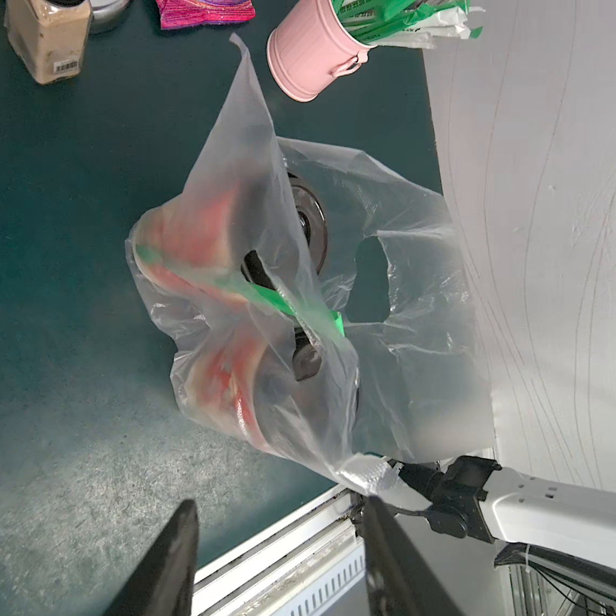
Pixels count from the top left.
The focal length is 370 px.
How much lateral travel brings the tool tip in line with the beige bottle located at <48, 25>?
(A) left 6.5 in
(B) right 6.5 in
A
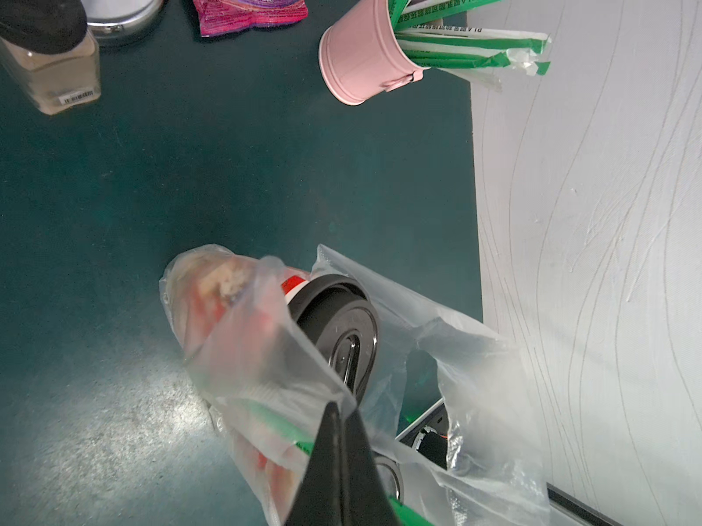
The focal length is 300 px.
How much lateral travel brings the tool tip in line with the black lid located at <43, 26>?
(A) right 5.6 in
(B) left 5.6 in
B
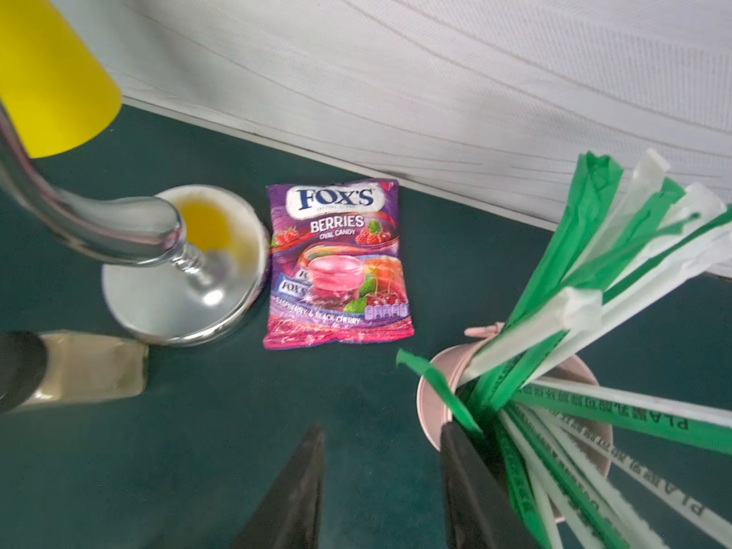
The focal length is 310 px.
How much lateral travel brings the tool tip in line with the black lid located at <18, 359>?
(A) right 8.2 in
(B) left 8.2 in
B
